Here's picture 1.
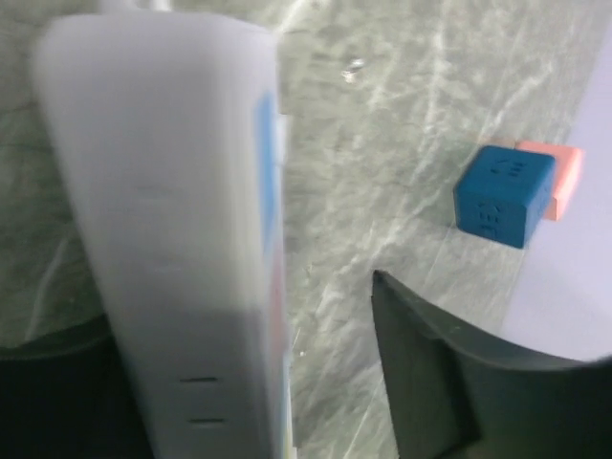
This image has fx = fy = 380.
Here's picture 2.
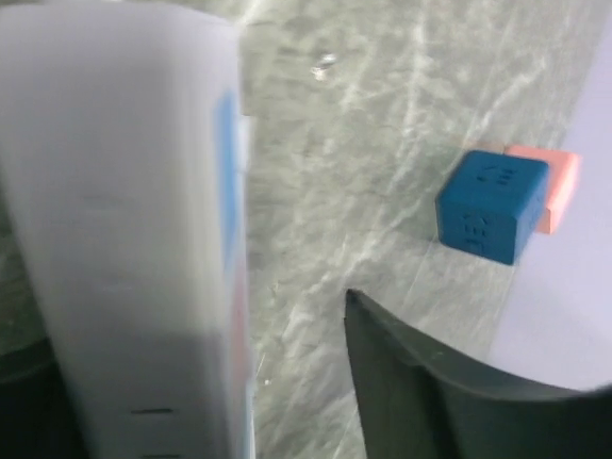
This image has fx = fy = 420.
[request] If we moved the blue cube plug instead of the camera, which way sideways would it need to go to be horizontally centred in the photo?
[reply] left
